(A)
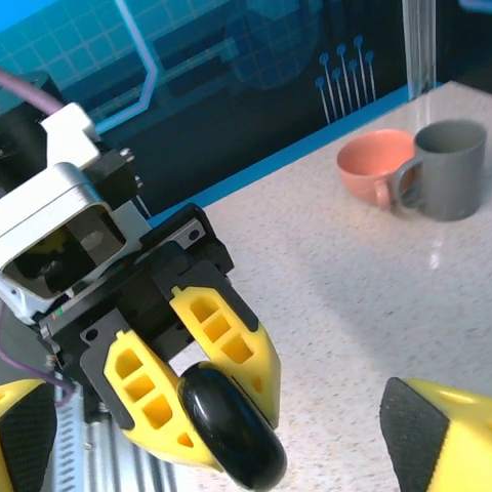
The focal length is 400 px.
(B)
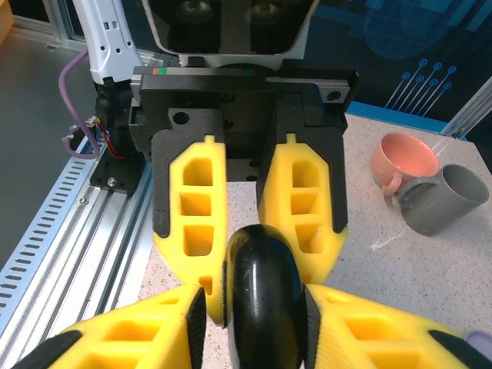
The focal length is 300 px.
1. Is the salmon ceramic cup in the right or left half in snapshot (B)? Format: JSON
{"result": "right"}
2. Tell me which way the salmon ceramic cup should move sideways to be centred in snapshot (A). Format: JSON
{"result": "left"}
